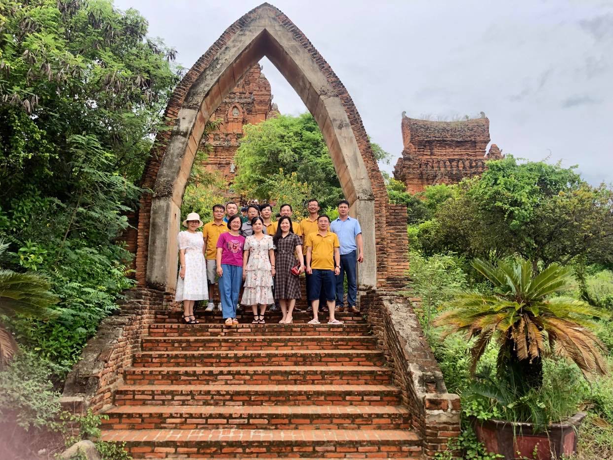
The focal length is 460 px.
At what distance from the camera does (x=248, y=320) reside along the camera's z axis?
23.5 feet

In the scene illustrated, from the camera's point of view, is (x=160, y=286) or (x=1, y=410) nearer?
(x=1, y=410)

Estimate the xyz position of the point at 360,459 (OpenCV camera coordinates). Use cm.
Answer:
(53, 227, 452)

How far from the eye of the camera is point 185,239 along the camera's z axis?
6.76 metres

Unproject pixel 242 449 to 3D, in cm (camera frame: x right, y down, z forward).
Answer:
(-64, 217, 453)

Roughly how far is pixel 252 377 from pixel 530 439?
10.1 ft

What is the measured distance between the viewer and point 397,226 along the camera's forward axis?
8.96 meters

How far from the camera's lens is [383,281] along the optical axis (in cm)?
856

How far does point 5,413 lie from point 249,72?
28897 millimetres

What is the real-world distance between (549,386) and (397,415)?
1.69m

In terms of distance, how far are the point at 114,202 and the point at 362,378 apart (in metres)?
4.47

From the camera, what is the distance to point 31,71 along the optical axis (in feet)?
18.0

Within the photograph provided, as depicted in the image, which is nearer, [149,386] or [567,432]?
[567,432]

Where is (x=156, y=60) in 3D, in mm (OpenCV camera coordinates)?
(-2863, -3250, 8756)

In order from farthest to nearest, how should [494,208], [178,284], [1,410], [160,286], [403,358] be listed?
1. [494,208]
2. [160,286]
3. [178,284]
4. [403,358]
5. [1,410]

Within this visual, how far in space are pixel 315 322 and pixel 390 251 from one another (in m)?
2.83

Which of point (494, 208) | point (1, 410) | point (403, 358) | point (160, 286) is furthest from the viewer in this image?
point (494, 208)

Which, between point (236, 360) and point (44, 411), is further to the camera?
point (236, 360)

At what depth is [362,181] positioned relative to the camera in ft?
29.0

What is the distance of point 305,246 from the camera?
288 inches

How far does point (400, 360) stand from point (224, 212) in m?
4.34

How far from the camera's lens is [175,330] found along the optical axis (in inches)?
264

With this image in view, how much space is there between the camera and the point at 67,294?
5.53m
